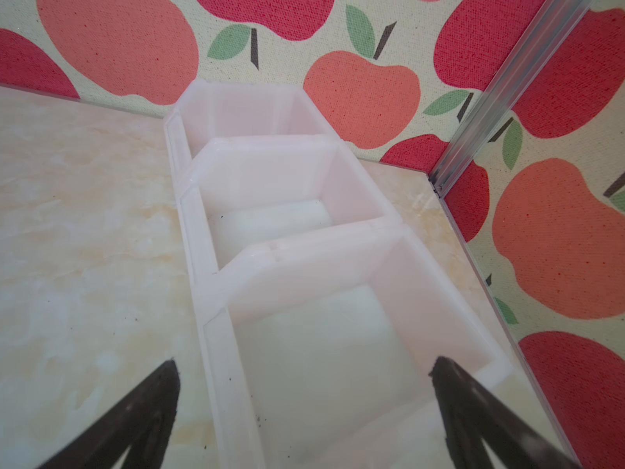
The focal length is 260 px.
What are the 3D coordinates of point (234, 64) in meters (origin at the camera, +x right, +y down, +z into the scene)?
(-0.112, -0.229, 0.365)

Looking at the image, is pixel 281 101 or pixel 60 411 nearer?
pixel 60 411

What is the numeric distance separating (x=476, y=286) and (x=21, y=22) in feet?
2.115

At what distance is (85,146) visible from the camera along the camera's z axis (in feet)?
0.973

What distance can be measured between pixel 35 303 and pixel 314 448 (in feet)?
0.742

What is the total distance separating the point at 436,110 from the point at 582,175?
207 mm

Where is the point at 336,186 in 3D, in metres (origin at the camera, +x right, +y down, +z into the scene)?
(0.028, -0.054, 0.307)

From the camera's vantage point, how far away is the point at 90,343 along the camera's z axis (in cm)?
18.7

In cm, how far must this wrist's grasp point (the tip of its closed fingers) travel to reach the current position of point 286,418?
12.6

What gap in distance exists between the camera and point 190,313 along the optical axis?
219 mm

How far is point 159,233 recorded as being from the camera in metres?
0.255

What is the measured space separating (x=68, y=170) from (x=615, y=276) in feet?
1.861

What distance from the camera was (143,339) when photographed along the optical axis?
0.649ft

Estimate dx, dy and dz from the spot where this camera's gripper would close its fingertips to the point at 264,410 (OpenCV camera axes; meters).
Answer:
(-0.031, 0.072, 0.097)

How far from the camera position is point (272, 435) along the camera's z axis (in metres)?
0.187

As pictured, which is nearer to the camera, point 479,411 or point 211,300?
point 479,411

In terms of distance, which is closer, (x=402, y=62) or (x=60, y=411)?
(x=60, y=411)

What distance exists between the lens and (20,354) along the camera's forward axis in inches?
6.74

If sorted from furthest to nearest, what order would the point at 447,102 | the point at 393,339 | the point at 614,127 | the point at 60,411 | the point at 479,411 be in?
the point at 447,102, the point at 614,127, the point at 393,339, the point at 60,411, the point at 479,411

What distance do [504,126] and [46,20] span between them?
2.108ft

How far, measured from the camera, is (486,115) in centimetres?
40.5

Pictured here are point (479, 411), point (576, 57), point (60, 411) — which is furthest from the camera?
point (576, 57)

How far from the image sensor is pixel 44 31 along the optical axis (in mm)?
318

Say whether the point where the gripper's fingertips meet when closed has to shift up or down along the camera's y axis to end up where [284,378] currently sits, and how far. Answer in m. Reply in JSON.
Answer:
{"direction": "down", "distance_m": 0.059}

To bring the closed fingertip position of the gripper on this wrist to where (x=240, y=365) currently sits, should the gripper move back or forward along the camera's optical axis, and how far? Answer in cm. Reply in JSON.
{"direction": "forward", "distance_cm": 7.2}

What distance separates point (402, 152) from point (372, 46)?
0.178 metres

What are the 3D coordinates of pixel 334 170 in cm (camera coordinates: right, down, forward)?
(2.5, -7.0, 30.5)
